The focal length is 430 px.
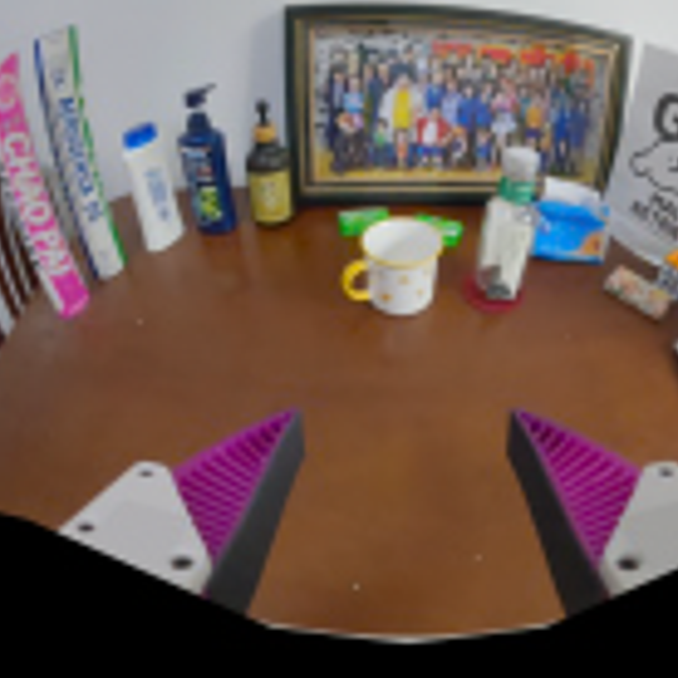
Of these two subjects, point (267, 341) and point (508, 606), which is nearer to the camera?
point (508, 606)

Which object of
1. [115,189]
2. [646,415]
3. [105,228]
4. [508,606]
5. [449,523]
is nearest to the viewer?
[508,606]

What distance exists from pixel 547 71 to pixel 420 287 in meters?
0.45

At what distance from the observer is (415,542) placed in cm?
34.5

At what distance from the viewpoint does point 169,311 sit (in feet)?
1.83

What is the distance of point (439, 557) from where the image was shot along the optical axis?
0.33 metres

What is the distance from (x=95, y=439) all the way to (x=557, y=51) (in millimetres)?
880

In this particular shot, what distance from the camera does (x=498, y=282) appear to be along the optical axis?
0.51 m

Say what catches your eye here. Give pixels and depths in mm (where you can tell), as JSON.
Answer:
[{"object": "mug", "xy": [395, 267], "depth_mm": 470}, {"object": "table", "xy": [351, 444], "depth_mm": 419}, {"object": "clear bottle", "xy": [508, 228]}]

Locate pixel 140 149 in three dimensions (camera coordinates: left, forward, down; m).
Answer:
(0.302, 0.533, -0.253)

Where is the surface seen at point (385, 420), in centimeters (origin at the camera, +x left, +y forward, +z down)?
(-4.5, 43.5, 8.4)

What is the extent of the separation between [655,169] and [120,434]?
814mm

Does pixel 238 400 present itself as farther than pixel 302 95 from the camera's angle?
No

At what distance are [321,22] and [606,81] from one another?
1.670 feet

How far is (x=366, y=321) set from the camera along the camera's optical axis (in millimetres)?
532

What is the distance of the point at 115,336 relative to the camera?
0.53 metres

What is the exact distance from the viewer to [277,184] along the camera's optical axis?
62.2 cm

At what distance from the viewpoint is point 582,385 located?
1.430ft
